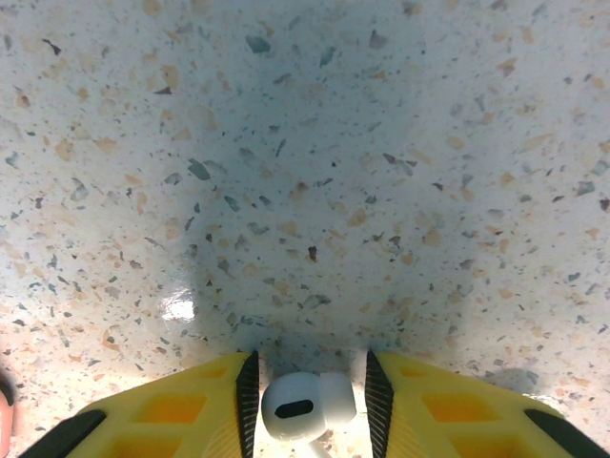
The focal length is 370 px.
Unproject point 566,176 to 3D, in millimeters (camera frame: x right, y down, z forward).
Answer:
(51, -11, 72)

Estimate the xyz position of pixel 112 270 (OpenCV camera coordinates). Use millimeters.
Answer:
(-45, 9, 85)

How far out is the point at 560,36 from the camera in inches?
2.51

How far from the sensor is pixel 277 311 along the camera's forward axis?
3.43 inches

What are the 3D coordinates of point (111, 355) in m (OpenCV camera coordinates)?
(-0.050, 0.031, 0.095)

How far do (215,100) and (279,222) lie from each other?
1.07 inches

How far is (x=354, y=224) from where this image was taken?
0.078 metres

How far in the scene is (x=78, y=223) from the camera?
82mm

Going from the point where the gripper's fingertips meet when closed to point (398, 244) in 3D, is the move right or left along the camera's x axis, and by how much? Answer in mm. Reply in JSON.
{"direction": "right", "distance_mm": 18}

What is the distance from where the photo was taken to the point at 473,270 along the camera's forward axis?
0.081 m

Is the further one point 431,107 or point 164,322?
point 164,322

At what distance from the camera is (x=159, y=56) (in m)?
0.068

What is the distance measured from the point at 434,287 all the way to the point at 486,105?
0.039 m

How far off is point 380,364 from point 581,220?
0.167 ft

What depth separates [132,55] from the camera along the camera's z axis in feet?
0.225

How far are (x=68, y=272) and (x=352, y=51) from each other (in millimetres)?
79

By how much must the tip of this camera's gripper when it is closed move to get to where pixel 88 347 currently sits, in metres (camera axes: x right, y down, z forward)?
(-0.057, -0.005, 0.001)

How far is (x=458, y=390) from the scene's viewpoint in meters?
0.069

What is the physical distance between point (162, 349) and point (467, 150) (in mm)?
84

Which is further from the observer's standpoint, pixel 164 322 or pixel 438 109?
pixel 164 322

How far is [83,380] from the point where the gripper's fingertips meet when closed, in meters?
0.061

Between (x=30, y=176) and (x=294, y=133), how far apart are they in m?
0.057

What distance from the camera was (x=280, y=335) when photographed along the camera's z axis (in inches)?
3.52
